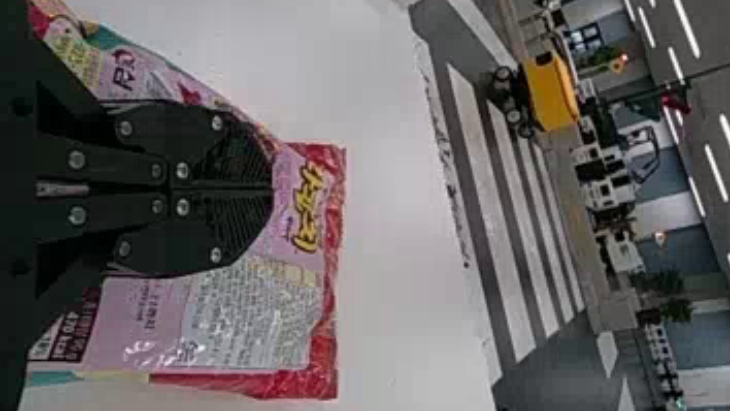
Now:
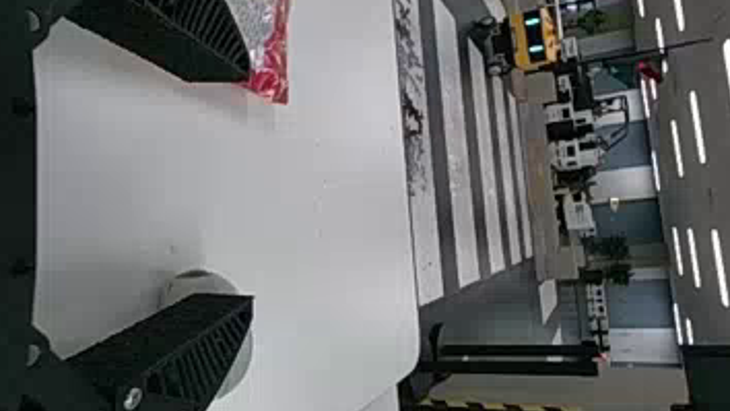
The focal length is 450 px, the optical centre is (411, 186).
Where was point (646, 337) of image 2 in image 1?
[721, 377]
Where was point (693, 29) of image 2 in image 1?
[711, 56]
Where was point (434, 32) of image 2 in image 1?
[454, 104]
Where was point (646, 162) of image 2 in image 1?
[684, 188]
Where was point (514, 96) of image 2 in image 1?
[539, 146]
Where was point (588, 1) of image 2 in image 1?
[595, 38]
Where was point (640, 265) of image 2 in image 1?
[699, 298]
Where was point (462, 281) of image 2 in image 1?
[519, 353]
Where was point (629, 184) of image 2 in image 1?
[671, 213]
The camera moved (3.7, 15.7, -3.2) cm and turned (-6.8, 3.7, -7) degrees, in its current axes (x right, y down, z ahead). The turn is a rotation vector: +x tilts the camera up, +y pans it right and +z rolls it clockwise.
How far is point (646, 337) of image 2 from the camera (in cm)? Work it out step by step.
Same point in image 1: (721, 377)
Lens distortion: small
With the camera's turn undone = (721, 377) rotated by (6.8, -3.7, 7) degrees = (648, 342)
Disparity in y = 342 - 337 = 5 px, too small to triangulate
Estimated depth ~ 1359.7 cm
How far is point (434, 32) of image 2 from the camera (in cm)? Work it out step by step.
Same point in image 1: (454, 104)
Lens distortion: small
With the camera's turn undone = (454, 104) rotated by (6.8, -3.7, 7) degrees = (439, 52)
Disparity in y = 52 - 32 = 20 px
Pixels from centre = 52 - 186 = -134 px
Depth = (focal length * move down - pixels from centre * move ahead) / disparity = (450 * 15.7 - (-134) * (-3.2)) / 20 = (7065 - 428.8) / 20 = 6636.2 / 20 = 331.8 cm
